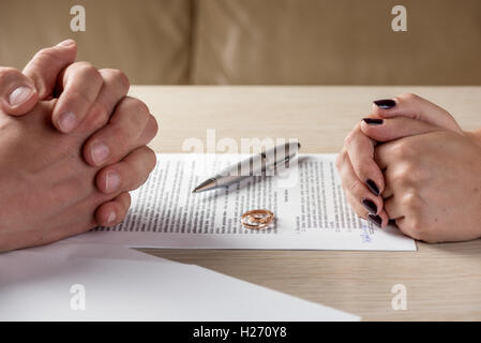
The image puts the white document near (x=224, y=208) at a depth of 81 centimetres.
The true length of the white document near (x=224, y=208), not its pixel size, is 28 centimetres.
